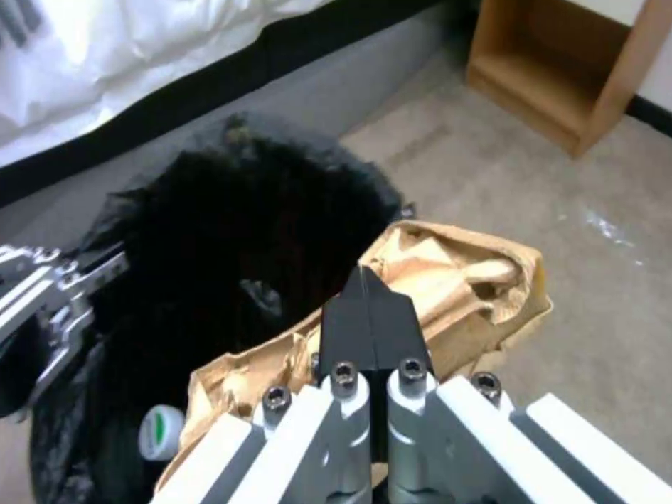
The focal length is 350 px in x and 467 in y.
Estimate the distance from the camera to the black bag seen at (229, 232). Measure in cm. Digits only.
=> 28.4
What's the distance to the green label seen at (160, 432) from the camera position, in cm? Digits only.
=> 28.0
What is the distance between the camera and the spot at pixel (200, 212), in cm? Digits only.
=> 26.7
